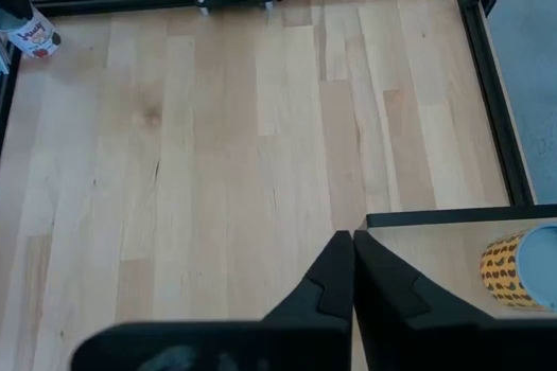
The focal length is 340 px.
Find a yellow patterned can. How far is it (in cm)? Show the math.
Location: (542, 264)
Endpoints: (543, 225), (543, 310)
Apparent span = 310 − 225 = 85 px
True span ≈ 6.0 cm
Depth = focal length × true span ÷ apparent span = 340 × 6.0 ÷ 85 = 24.0 cm
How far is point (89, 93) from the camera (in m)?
0.524
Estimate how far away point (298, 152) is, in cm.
48.9
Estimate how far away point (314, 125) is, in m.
0.501
